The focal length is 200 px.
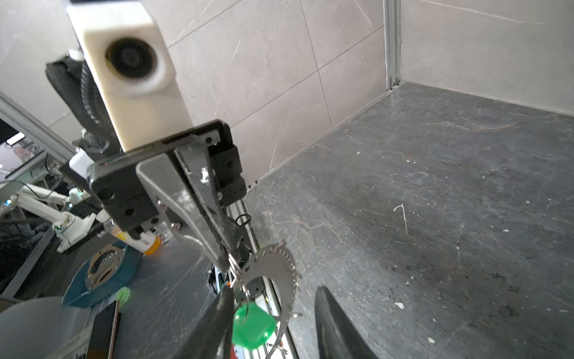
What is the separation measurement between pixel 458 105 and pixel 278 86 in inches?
20.32

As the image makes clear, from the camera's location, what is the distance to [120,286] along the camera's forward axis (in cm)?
63.9

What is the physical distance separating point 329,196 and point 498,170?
339 mm

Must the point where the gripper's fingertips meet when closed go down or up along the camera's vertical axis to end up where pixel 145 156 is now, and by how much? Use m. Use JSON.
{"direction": "up", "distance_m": 0.065}

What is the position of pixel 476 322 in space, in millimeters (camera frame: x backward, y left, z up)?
(-292, -293, -192)

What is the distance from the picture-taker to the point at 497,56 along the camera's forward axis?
493 mm

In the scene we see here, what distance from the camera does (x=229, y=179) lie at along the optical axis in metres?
0.190

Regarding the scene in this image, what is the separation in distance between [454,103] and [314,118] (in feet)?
1.339

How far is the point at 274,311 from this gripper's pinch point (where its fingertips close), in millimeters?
380

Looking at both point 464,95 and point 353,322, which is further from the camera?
point 464,95

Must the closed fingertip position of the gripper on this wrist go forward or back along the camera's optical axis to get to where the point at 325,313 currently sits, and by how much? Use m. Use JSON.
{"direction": "back", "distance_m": 0.019}

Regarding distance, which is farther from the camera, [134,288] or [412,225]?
[134,288]

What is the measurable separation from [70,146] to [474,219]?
0.941 metres

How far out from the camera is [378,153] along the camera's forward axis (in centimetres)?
56.9

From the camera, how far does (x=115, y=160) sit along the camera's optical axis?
0.446 feet

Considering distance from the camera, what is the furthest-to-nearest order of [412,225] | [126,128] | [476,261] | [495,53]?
1. [495,53]
2. [412,225]
3. [476,261]
4. [126,128]

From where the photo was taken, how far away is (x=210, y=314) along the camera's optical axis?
0.248 feet

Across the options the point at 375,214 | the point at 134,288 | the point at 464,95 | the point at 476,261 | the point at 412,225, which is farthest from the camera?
the point at 134,288

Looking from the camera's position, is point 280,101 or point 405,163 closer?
point 405,163

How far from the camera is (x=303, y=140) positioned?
792 mm

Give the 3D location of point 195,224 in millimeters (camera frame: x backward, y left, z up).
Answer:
(-113, 44, -24)

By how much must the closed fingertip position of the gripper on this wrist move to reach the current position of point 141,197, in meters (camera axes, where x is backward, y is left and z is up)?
(-0.050, 0.094, 0.039)

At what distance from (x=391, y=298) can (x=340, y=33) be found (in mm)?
704

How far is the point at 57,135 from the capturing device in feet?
1.694

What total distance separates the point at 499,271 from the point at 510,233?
71 mm

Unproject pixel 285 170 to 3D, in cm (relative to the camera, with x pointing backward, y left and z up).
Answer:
(-69.1, -3.6, 2.9)

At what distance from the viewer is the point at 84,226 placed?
3.282ft
